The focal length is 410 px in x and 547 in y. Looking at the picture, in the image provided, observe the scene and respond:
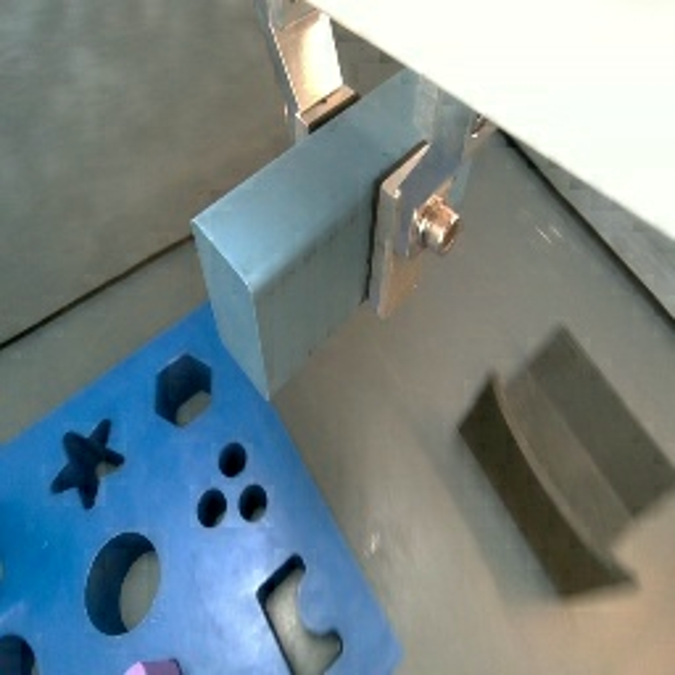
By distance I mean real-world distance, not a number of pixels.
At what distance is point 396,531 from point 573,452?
15.3 centimetres

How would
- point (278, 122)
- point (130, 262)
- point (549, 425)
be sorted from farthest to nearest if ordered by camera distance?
1. point (278, 122)
2. point (130, 262)
3. point (549, 425)

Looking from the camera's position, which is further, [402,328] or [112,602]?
[402,328]

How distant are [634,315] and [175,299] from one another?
1.426 ft

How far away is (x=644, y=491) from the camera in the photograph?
0.307 metres

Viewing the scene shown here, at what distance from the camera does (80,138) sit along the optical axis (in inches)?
13.74

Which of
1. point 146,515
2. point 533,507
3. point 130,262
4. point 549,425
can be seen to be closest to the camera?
point 146,515

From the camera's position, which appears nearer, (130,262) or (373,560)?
(373,560)

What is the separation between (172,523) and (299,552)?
81 mm

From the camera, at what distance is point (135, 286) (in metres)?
0.385

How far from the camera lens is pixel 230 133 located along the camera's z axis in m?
0.399

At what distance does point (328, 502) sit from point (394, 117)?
0.773 ft

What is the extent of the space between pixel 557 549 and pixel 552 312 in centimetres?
17.7

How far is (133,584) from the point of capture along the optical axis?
286 millimetres

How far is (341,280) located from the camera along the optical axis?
0.427 ft

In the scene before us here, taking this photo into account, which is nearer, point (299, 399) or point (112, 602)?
point (112, 602)

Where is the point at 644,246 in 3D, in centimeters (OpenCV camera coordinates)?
(30.4, -6.8, 39.4)

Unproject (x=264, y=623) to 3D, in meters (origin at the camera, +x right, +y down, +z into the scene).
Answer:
(-0.038, 0.124, 0.239)

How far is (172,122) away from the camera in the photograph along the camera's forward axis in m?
0.376

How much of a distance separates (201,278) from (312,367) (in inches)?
5.01

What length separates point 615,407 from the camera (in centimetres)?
31.8

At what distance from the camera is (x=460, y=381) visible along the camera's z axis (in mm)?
359

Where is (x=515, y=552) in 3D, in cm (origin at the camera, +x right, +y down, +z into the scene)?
(13.9, 11.9, 30.7)
